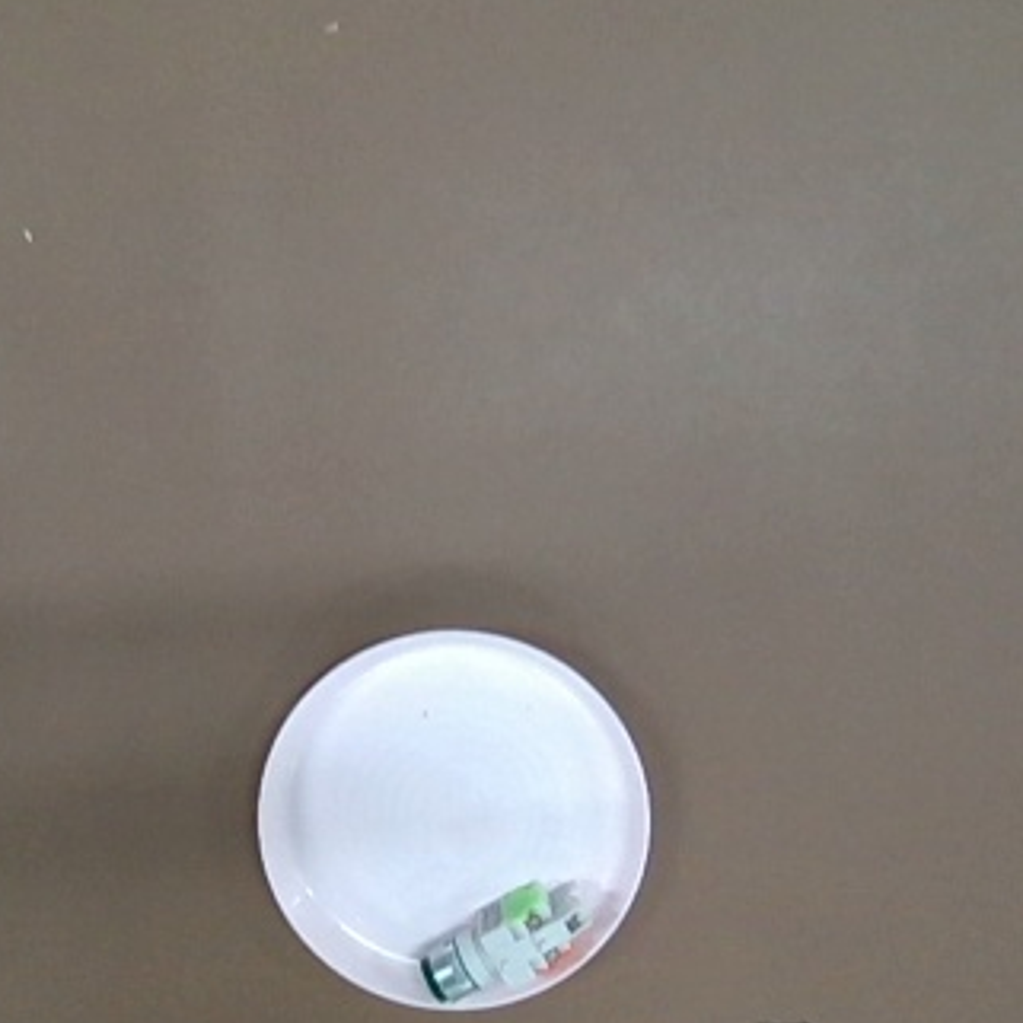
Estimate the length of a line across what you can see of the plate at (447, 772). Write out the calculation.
True size ≈ 18.5 cm
Edge pixels: (259, 820), (648, 820)
Size in the image = 648 - 259 = 389 px
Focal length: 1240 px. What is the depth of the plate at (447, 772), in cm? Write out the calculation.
Depth = focal length × true size / size in the image = 1240 × 18.5 / 389 = 59.0 cm
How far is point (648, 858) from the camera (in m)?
0.600
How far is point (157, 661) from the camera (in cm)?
59.2
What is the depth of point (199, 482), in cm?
58.0
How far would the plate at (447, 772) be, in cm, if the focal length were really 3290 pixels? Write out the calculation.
Depth = focal length × true size / size in the image = 3290 × 18.5 / 389 = 156.5 cm
